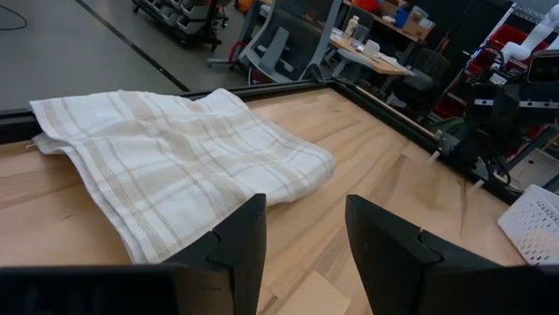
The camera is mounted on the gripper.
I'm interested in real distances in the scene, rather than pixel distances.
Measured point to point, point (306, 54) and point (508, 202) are 1.28 meters apart.
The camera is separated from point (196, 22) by 2.88 meters.
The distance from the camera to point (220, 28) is 3.52 meters.
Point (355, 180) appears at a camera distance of 0.43 meters.
